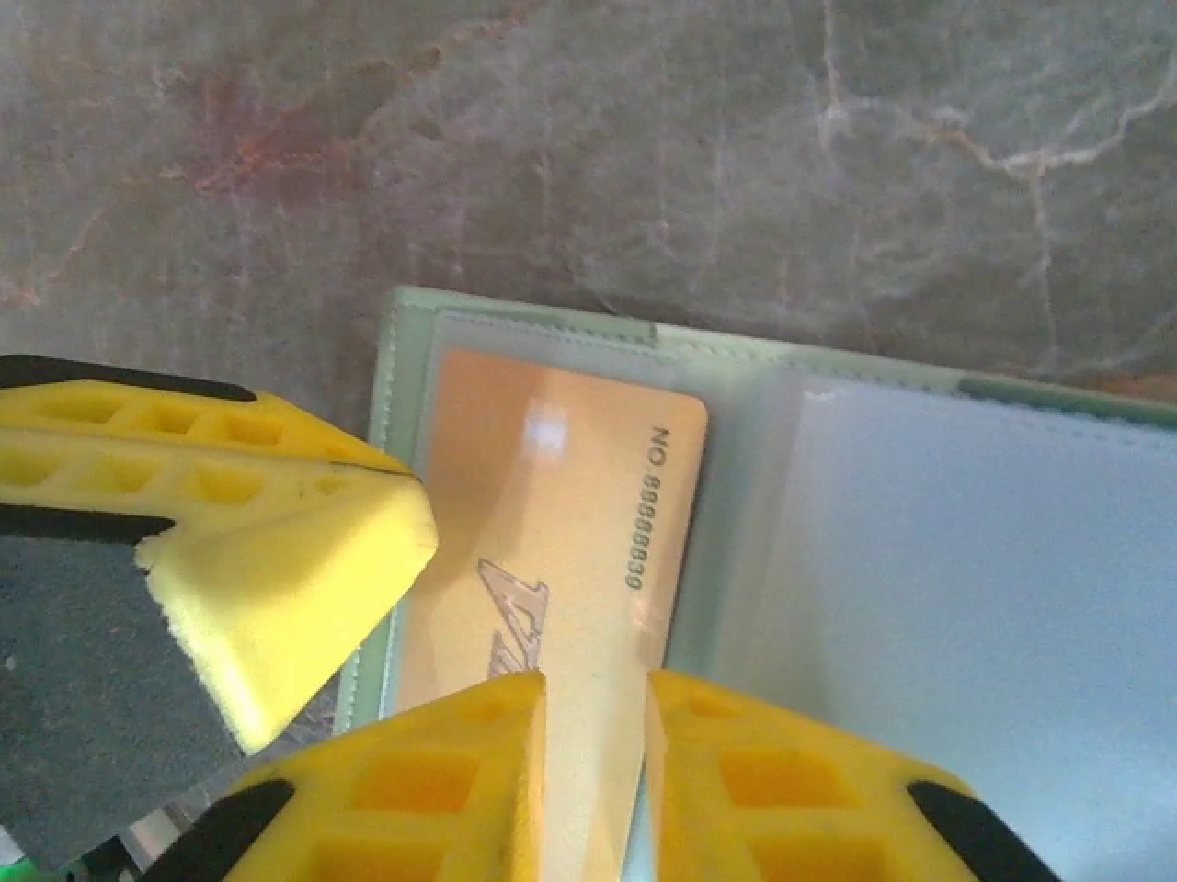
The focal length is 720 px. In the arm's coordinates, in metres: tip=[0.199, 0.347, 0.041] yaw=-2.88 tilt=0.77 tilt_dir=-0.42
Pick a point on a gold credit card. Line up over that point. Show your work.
Gold credit card: pixel (552, 533)
Where the gripper would land: (668, 671)
Offset right in the image: about -0.021 m
Offset up in the image: about 0.018 m
Image right, in the arm's axes = (cos(yaw), sin(yaw)) = (cos(-2.88), sin(-2.88)) = (-0.966, -0.259)
Image up, in the arm's axes = (-sin(yaw), cos(yaw)) = (0.259, -0.966)
Move = offset right * image right + offset up * image up = -0.021 * (-0.966, -0.259) + 0.018 * (0.259, -0.966) = (0.025, -0.012) m
Goal = tip + move = (0.199, 0.347) + (0.025, -0.012) = (0.224, 0.335) m
Length of the move = sqrt(0.025^2 + (-0.012)^2) = 0.028 m
Lined up before the move (within 0.02 m)? 0.028 >= 0.02, so no
